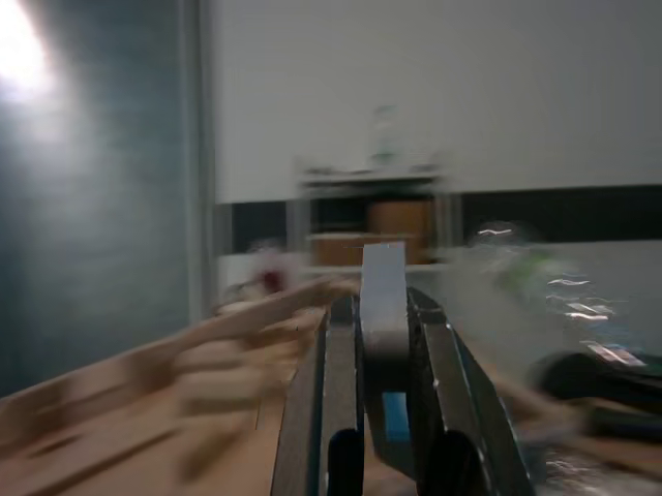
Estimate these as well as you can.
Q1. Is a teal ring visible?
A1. No

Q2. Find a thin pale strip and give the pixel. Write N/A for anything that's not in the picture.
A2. (383, 300)

